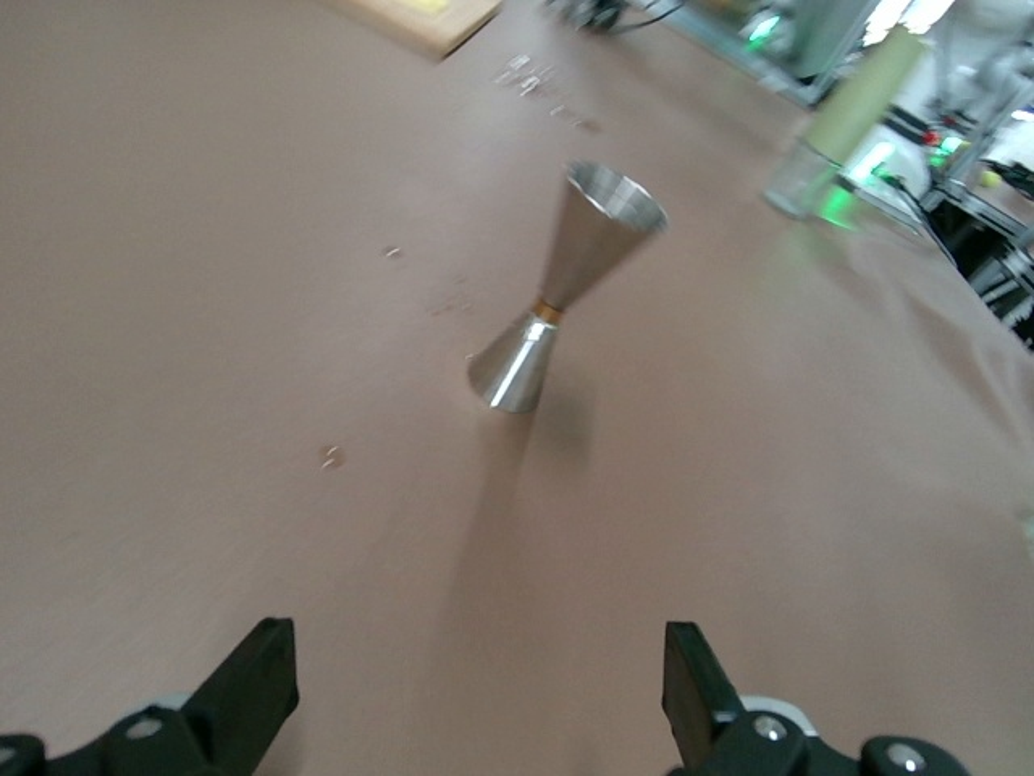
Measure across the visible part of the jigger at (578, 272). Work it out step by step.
Real size ≈ 12.2 cm
Edge pixels: (507, 411), (627, 177)
Apparent size = sqrt((627 - 507)^2 + (411 - 177)^2) = 263 px
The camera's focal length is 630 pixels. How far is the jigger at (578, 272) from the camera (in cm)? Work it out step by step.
Distance = focal length * real size / apparent size = 630 * 12.2 / 263 = 29.2 cm
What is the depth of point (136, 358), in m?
0.236
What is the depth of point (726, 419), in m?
0.395
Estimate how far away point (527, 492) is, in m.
0.278
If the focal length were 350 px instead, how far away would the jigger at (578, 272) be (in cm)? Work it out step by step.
Distance = focal length * real size / apparent size = 350 * 12.2 / 263 = 16.2 cm
